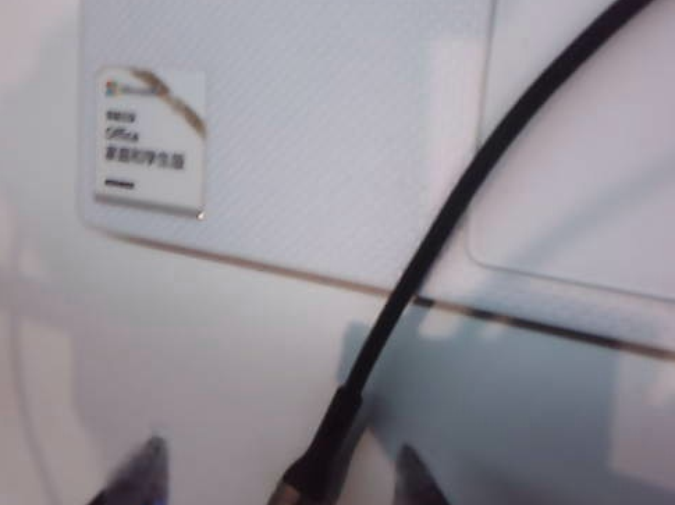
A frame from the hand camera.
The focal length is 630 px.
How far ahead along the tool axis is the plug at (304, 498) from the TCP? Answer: About 1.6 centimeters, forward only.
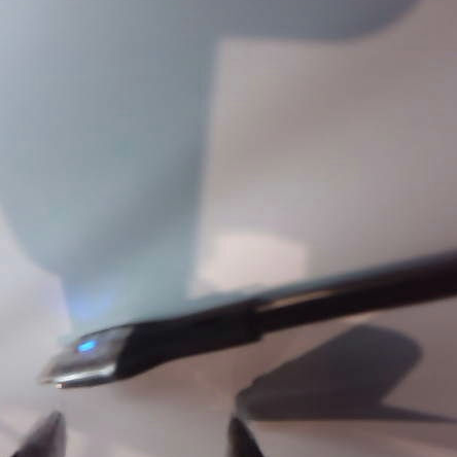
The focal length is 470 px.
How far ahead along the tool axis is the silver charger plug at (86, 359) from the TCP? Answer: About 0.7 centimeters, forward only.
